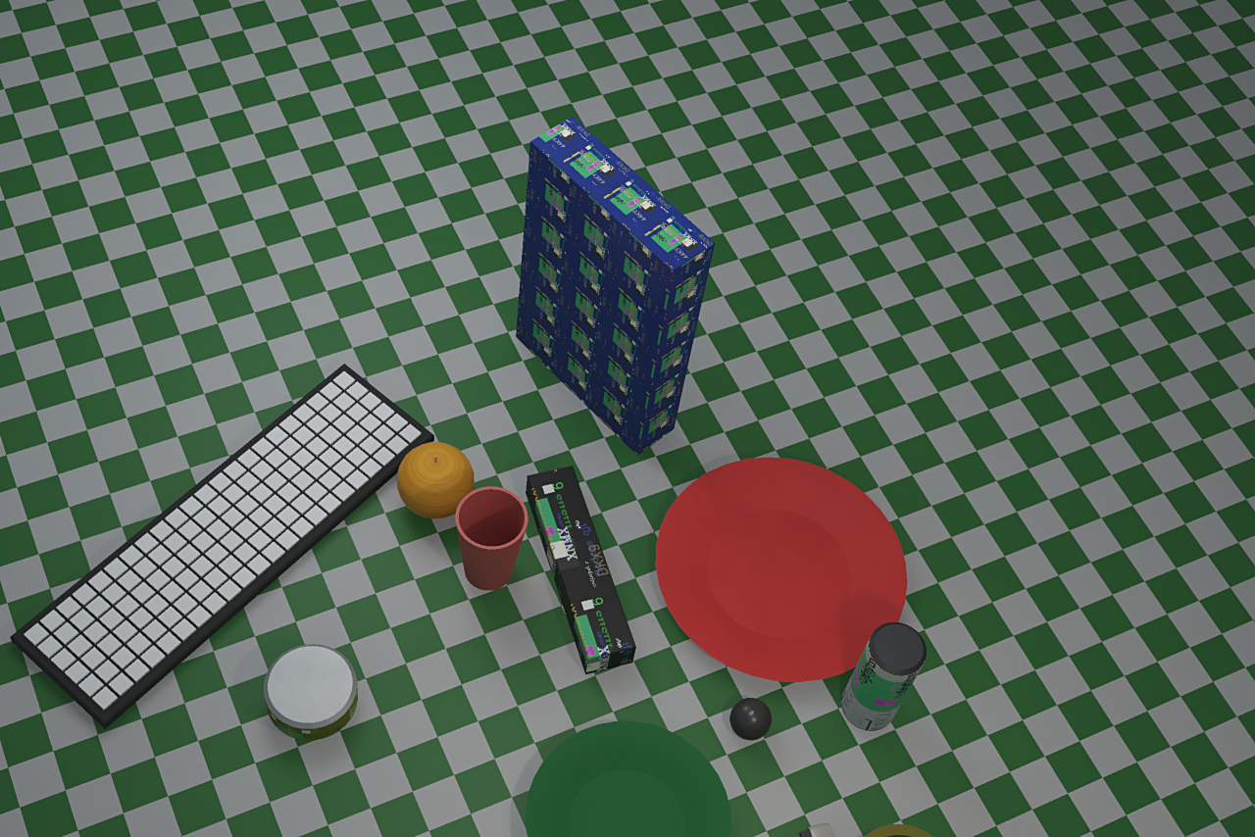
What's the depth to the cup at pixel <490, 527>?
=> 1.70 m
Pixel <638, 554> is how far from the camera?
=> 1.75 m
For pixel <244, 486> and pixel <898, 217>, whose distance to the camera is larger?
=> pixel <898, 217>
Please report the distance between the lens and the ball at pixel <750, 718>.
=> 1.62 m
